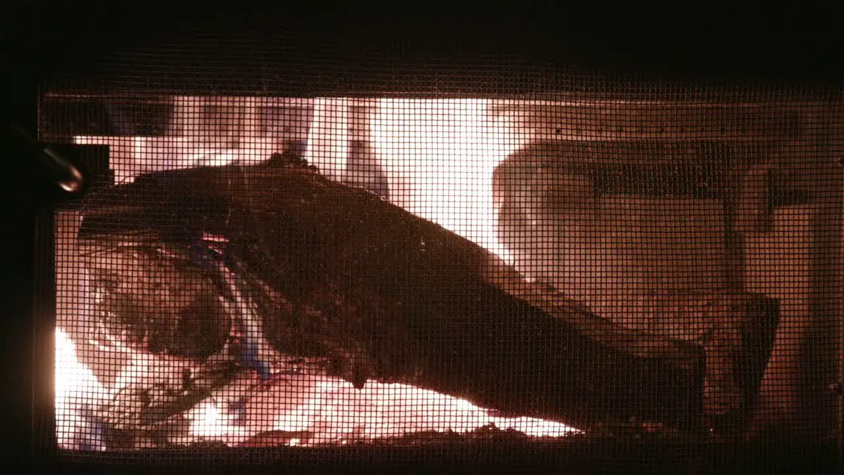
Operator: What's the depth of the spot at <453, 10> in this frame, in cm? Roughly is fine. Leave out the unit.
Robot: 46
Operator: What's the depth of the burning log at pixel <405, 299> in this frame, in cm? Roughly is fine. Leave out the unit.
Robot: 47
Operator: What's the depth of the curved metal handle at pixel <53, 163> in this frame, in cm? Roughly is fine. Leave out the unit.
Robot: 43
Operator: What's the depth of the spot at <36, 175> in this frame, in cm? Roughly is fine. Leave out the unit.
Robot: 44
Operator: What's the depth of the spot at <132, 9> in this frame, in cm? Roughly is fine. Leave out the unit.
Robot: 45
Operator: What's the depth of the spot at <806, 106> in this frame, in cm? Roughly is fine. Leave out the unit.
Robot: 48
